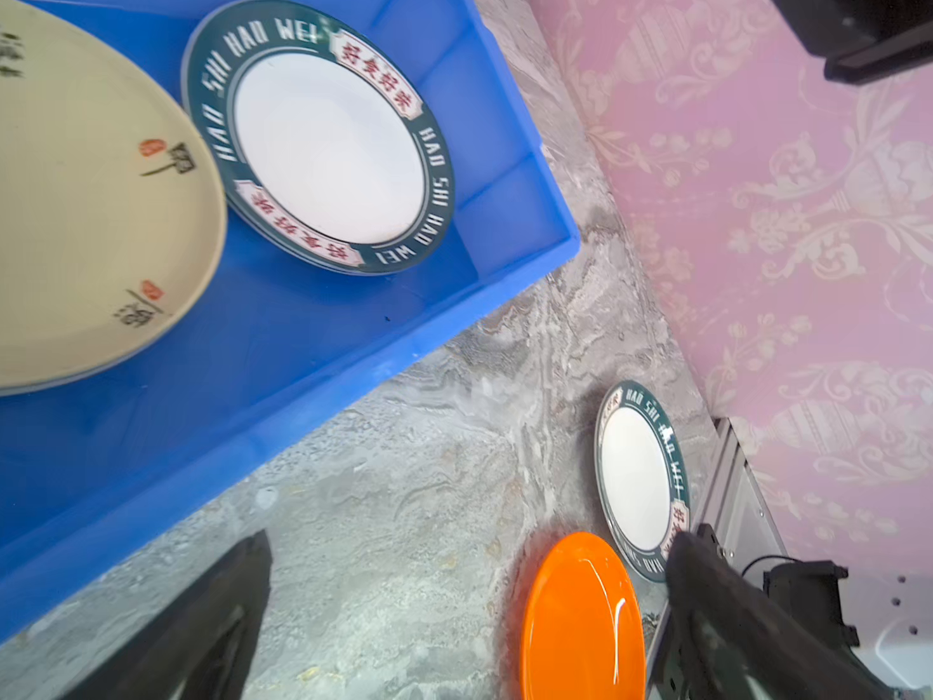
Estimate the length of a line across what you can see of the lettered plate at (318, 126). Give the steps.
Real size ≈ 17.7 cm
Opposite edges: (259, 0), (383, 273)
Apparent size = √((383 - 259)² + (273 - 0)²) = 300 px
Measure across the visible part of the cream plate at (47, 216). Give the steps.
Real size ≈ 15.0 cm
Opposite edges: (44, 12), (44, 386)
Apparent size = 386 - 12 = 374 px
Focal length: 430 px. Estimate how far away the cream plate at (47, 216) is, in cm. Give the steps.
Depth = focal length × real size / apparent size = 430 × 15.0 / 374 = 17.2 cm
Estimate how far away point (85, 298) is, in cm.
17.7
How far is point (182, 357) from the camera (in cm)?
20.7
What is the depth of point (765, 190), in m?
0.567
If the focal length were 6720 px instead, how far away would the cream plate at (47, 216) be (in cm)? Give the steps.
Depth = focal length × real size / apparent size = 6720 × 15.0 / 374 = 269.5 cm
